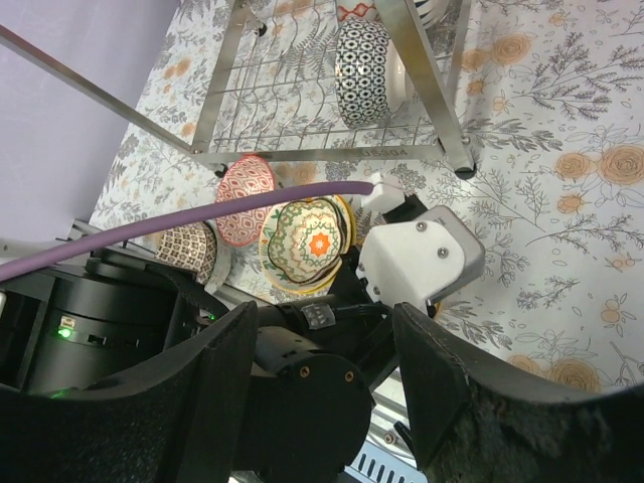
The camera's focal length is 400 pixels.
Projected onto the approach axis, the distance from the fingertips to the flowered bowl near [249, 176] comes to 12 inches.
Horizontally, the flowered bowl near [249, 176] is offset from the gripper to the left.
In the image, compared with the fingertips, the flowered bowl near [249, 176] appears higher.
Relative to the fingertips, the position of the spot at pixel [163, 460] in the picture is lower.
